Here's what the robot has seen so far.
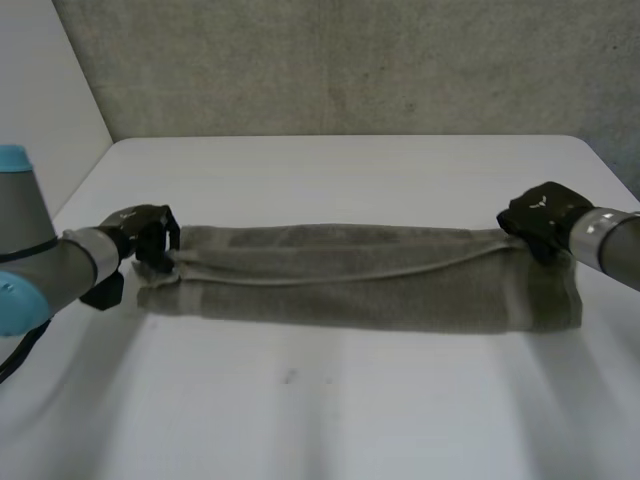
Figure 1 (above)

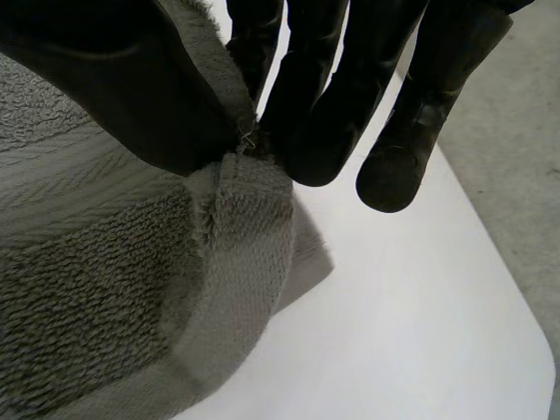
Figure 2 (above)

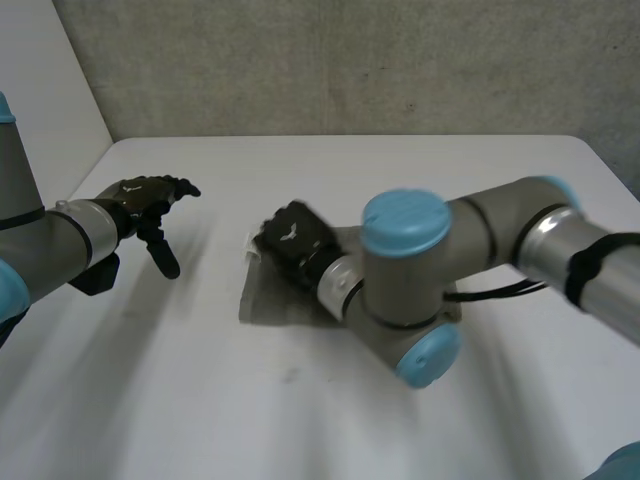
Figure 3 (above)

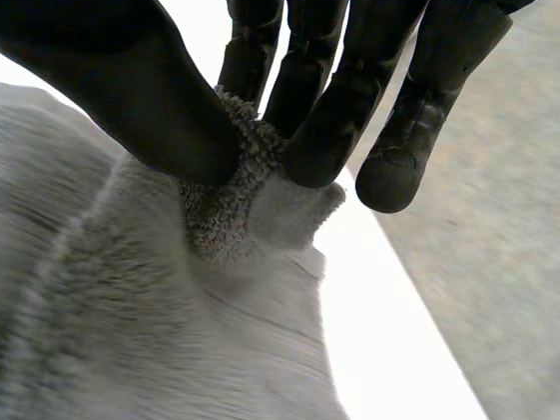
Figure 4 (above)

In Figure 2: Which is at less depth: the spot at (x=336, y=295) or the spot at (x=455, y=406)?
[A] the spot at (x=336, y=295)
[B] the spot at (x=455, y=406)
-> A
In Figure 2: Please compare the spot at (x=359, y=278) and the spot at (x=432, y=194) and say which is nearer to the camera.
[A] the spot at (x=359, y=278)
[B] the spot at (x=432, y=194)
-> A
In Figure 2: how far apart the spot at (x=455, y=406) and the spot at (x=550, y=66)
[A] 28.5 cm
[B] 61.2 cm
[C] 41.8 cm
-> C
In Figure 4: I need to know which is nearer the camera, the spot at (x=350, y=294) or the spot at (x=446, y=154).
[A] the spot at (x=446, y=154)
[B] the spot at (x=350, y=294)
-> B
